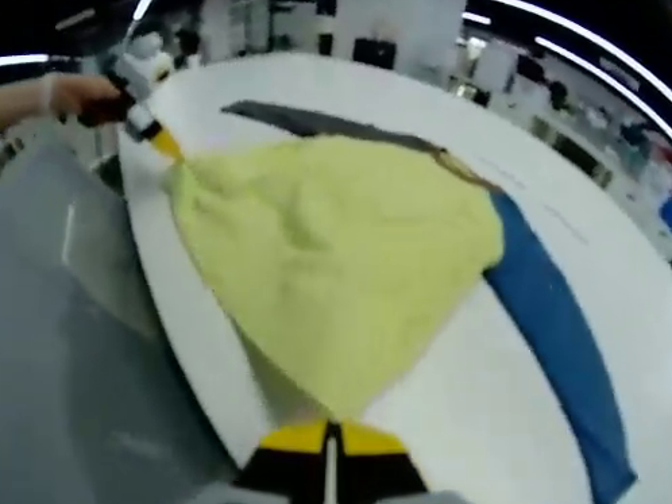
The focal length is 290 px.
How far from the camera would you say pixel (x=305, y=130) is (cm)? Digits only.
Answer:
45.2
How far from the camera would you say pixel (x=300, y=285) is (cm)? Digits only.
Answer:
22.0
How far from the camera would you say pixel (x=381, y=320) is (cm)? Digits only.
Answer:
20.9
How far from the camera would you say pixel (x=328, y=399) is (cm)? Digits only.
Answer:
16.3
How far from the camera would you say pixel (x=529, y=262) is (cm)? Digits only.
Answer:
28.4
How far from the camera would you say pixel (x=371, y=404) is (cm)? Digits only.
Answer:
16.5
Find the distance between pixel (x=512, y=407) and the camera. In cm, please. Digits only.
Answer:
16.5
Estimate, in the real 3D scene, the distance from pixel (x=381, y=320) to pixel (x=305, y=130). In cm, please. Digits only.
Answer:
36.7
